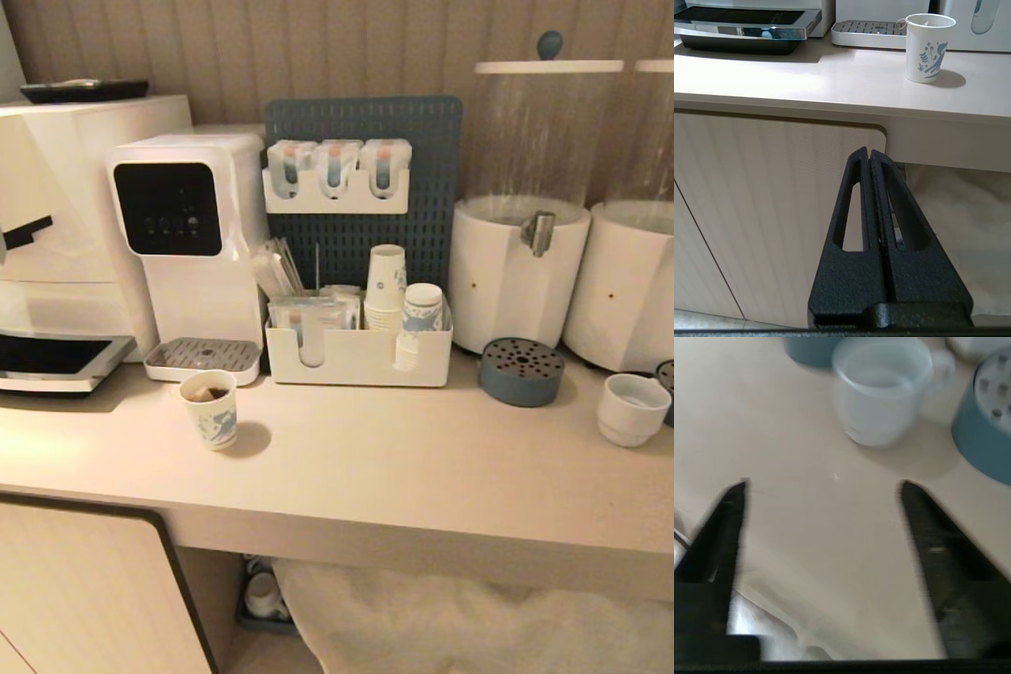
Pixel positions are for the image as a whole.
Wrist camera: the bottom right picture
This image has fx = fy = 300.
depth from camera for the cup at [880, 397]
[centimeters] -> About 23.3 cm
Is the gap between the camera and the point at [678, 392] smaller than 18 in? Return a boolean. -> True
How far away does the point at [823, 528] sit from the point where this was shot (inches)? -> About 10.0 in
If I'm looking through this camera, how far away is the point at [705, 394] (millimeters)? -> About 344 mm
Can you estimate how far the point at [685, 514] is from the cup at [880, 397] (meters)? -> About 0.195 m
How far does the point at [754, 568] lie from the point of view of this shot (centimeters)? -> About 23.8 cm
